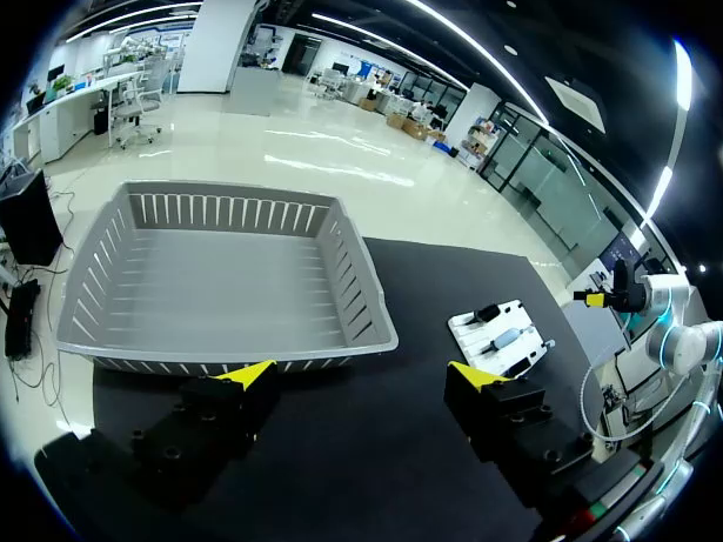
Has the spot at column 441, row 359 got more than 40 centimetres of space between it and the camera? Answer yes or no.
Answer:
No.
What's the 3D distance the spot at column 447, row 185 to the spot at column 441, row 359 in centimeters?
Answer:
365 centimetres.
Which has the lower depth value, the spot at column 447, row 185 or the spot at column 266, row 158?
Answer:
The spot at column 266, row 158.
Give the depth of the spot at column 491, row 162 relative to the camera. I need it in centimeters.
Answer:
508 centimetres.
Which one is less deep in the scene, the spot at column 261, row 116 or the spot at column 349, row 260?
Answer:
The spot at column 349, row 260.
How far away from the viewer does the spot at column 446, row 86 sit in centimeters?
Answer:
504 centimetres.
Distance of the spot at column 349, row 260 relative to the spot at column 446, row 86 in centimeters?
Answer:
724 centimetres.
